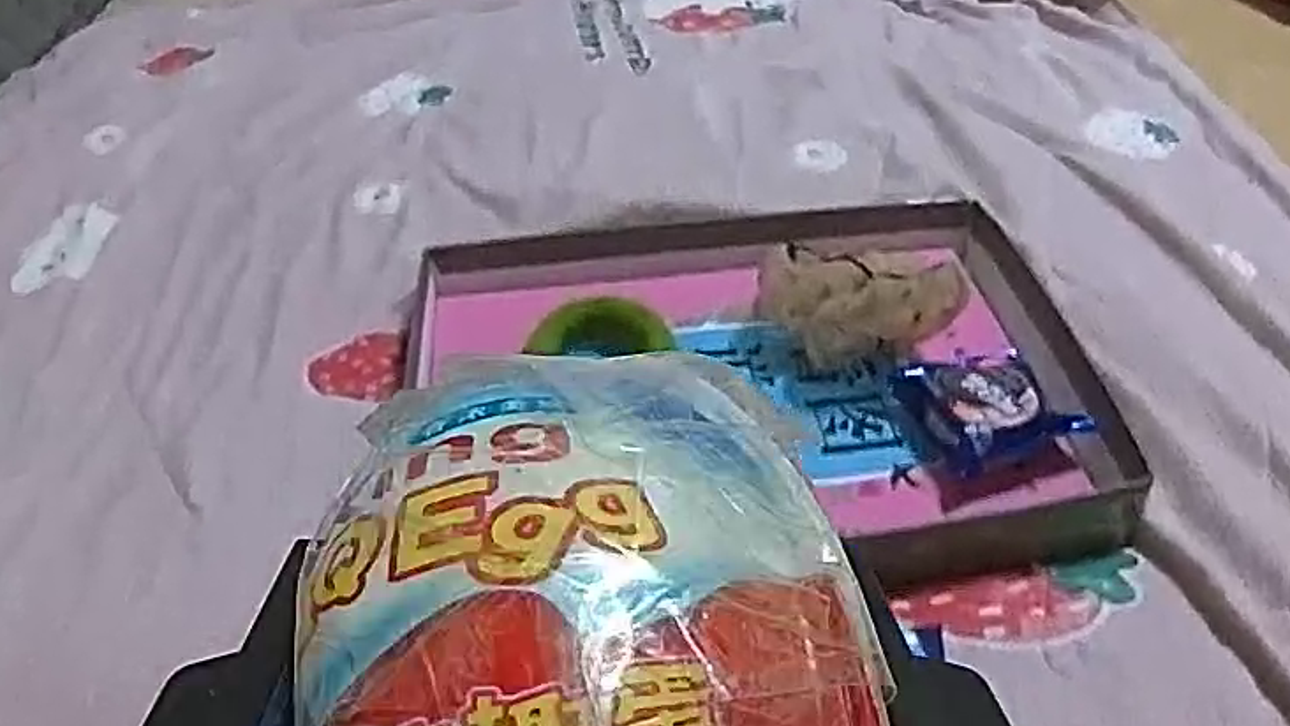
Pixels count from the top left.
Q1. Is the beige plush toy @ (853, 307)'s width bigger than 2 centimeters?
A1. yes

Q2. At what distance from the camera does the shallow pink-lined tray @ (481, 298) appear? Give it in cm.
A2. around 57.1 centimeters

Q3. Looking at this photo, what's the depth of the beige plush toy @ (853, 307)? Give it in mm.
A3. around 485 millimeters

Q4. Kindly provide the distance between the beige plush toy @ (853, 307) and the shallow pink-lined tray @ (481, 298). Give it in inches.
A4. around 7.7 inches

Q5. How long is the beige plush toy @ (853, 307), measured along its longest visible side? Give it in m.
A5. around 0.095 meters

